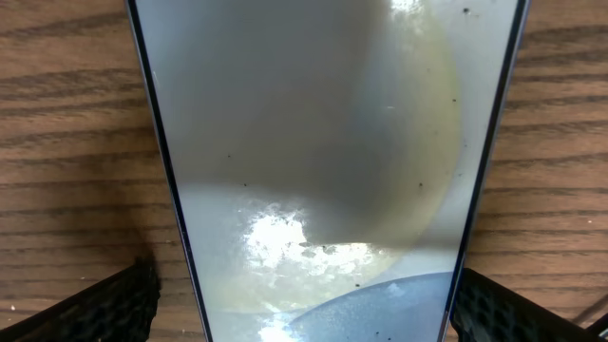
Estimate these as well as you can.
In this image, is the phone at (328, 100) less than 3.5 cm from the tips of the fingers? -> nope
